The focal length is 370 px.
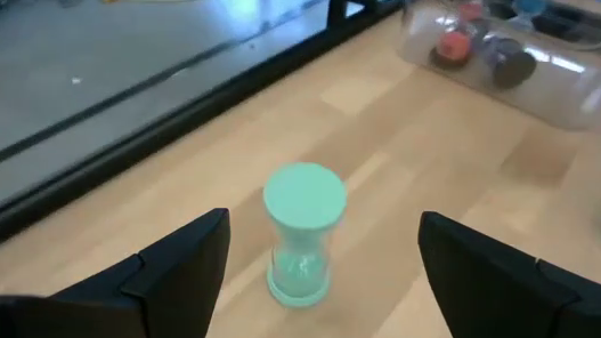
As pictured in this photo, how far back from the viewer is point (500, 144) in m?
0.370

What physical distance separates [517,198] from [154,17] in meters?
2.431

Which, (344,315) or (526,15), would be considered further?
(526,15)

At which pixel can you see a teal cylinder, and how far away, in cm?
(303, 232), 18.5 cm

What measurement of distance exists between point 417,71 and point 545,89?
0.135 metres

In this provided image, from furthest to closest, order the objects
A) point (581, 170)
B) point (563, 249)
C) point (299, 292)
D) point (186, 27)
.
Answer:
point (186, 27), point (581, 170), point (563, 249), point (299, 292)

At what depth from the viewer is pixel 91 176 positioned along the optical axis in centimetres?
30.4

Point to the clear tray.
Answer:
[559, 96]

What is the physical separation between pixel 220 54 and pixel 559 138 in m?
1.889

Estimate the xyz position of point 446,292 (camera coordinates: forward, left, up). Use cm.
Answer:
(9.2, -3.6, -3.0)

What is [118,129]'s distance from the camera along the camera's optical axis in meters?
1.585

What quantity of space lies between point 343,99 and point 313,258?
230mm

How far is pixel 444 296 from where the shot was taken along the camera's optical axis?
0.093 m

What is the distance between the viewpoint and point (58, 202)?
291 mm

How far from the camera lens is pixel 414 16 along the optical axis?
0.424m

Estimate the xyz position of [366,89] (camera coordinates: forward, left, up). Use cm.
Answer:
(42.2, -7.5, 9.1)

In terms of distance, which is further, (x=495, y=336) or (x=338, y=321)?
(x=338, y=321)

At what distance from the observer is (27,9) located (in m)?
2.267

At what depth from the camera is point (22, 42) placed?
2.011m
